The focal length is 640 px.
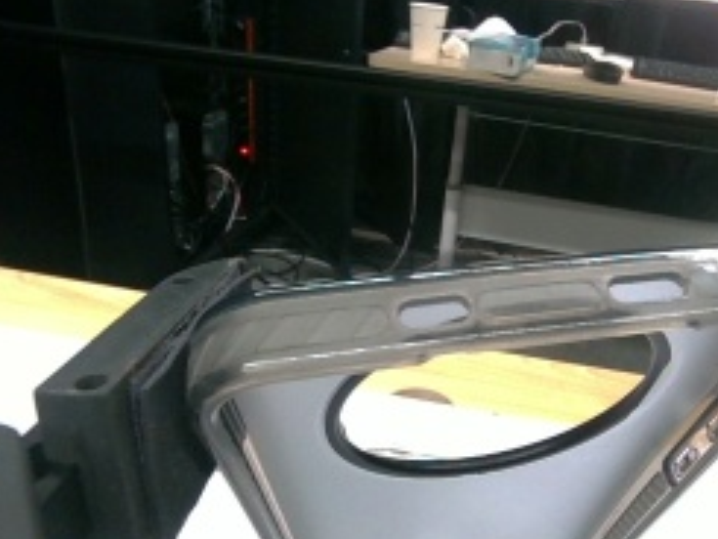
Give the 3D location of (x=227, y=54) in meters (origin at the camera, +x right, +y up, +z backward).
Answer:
(-0.215, 0.361, -1.115)

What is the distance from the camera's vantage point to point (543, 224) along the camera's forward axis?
1.696m

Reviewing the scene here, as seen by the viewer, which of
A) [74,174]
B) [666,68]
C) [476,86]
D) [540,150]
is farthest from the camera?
[540,150]

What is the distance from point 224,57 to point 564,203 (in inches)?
37.85

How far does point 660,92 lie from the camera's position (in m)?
1.137

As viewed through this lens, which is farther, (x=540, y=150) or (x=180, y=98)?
(x=180, y=98)

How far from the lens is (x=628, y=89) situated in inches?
44.50

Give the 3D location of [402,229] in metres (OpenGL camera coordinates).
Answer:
(0.134, 0.115, -1.868)

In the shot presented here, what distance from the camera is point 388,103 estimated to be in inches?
68.78

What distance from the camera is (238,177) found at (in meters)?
2.113

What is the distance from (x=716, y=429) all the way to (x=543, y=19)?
61.77 inches

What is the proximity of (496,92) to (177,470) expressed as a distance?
1.029m

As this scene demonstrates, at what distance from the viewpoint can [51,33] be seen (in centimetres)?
121.2

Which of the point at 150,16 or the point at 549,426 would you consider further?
the point at 150,16

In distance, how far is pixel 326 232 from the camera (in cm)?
188.2

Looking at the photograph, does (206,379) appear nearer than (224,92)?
Yes

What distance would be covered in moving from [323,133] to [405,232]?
1.190ft

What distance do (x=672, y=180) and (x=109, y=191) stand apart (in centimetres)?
141.0

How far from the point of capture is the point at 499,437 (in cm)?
36.0

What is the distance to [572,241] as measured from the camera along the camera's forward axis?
1.692 meters

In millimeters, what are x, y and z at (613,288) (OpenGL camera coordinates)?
(29, -2, -70)

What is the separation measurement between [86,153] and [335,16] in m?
0.658

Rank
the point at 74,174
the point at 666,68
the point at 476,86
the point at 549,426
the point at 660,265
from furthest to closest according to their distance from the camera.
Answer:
1. the point at 74,174
2. the point at 666,68
3. the point at 476,86
4. the point at 549,426
5. the point at 660,265
